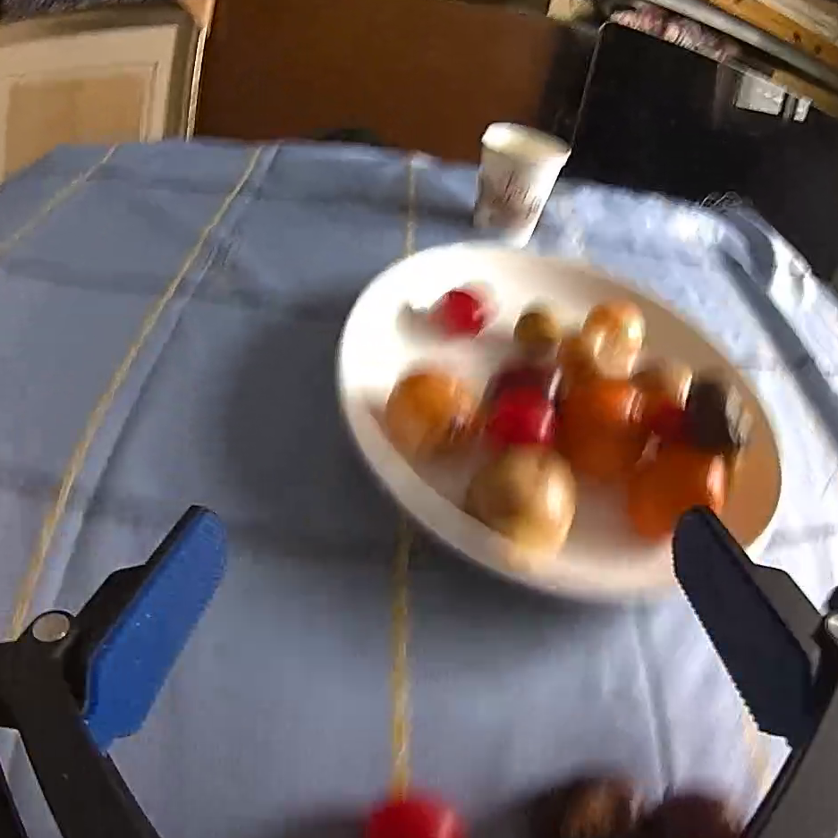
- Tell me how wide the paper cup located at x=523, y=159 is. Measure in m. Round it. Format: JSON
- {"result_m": 0.06}
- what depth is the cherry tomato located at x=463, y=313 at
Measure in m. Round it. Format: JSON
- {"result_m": 0.33}
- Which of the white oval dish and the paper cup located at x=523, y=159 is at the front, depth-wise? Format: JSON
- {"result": "white oval dish"}
